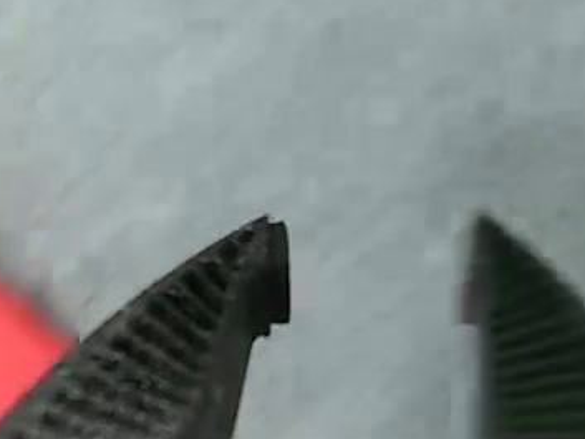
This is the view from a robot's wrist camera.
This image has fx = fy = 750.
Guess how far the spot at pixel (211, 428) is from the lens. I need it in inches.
4.0
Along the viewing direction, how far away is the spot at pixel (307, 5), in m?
0.184
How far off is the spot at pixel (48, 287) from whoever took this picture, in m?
0.196
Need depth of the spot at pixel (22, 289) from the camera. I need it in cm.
19.7
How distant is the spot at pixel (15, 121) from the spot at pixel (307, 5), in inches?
3.2
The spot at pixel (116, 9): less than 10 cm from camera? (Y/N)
N
